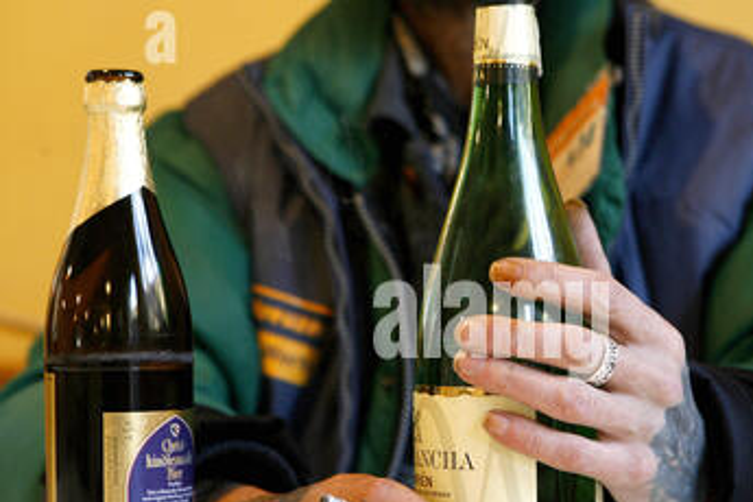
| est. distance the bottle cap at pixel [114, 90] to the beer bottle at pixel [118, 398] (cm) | 14.1 |
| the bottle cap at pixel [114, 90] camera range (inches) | 32.5 |
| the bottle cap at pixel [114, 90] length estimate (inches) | 1.1 |
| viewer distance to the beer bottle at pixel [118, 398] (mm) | 814 |
